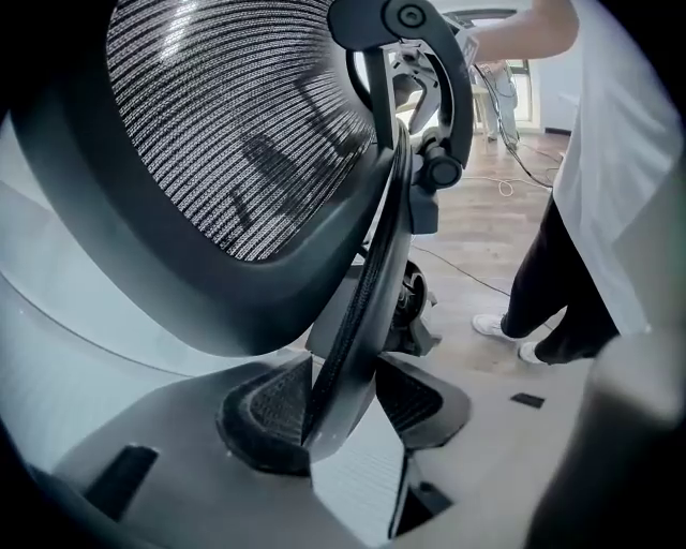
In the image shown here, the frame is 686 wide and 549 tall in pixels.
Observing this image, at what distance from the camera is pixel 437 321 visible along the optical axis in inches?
35.70

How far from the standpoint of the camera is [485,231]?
3.248 ft

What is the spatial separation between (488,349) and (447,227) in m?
0.92

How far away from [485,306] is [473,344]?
253 mm

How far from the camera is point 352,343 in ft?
0.26

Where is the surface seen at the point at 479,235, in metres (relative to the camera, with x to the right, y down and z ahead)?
(1.025, -0.296, 0.998)

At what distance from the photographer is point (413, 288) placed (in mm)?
361

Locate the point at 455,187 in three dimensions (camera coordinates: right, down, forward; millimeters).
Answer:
(1072, -846, 1275)

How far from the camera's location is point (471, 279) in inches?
36.06

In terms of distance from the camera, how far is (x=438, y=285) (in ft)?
3.27

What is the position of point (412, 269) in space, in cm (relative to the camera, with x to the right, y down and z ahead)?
(16.1, -1.1, 36.6)

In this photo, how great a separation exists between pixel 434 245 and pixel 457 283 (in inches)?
13.67

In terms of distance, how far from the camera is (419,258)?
1141 millimetres

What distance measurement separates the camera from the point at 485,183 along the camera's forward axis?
3.724ft

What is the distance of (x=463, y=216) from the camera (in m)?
1.12
